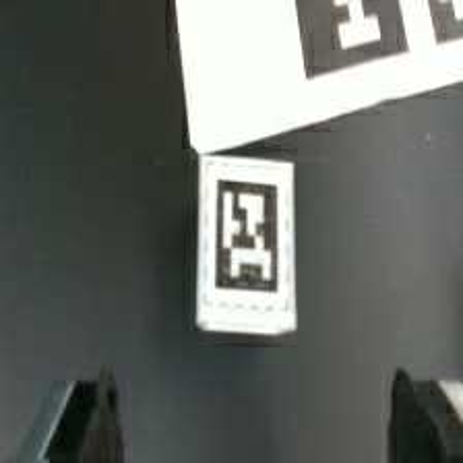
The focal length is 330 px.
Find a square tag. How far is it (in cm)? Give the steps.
Location: (247, 278)
Edge pixels: (199, 245), (292, 245)
Span in pixels = 292 - 199 = 93 px
Actual span ≈ 2.9 cm
Distance = focal length × actual span / span in pixels = 330 × 2.9 / 93 = 10.3 cm
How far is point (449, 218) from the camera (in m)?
0.140
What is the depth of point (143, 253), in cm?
13.0
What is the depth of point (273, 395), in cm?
12.7
